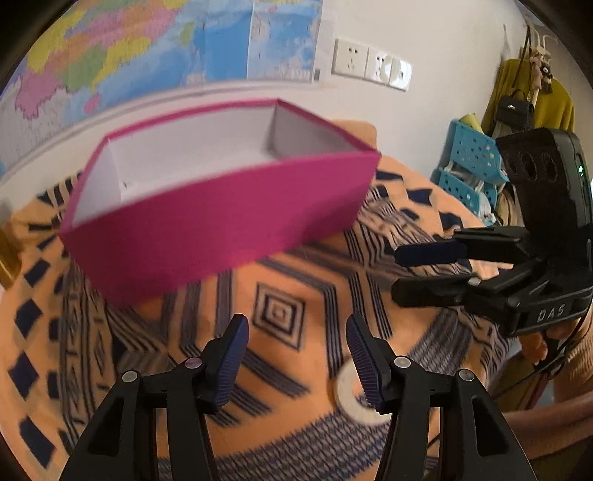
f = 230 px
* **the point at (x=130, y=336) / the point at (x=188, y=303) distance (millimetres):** 65
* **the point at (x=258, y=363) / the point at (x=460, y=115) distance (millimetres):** 1010
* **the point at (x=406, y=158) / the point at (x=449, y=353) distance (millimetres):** 652
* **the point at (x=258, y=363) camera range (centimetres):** 15.9
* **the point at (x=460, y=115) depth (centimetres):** 57.6
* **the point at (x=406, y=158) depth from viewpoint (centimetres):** 62.4
